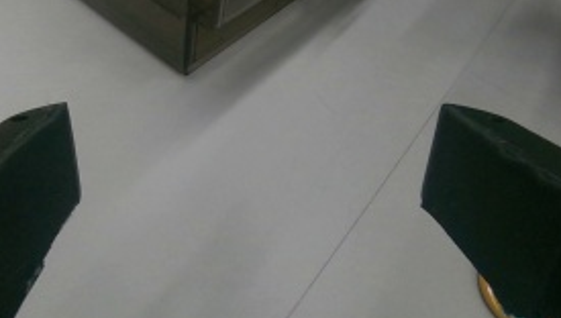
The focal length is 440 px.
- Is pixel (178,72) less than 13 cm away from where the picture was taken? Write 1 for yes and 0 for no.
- 0
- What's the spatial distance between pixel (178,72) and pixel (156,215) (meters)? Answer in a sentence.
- The 3D distance between pixel (178,72) and pixel (156,215) comes to 0.083 m.
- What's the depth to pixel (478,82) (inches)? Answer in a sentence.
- Pixel (478,82) sits 10.8 in from the camera.
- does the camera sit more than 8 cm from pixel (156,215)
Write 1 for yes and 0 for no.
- 1
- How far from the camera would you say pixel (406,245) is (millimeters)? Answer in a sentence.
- Measured from the camera, pixel (406,245) is 199 mm away.
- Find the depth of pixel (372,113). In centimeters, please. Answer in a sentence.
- The camera sees pixel (372,113) at a depth of 24.0 cm.
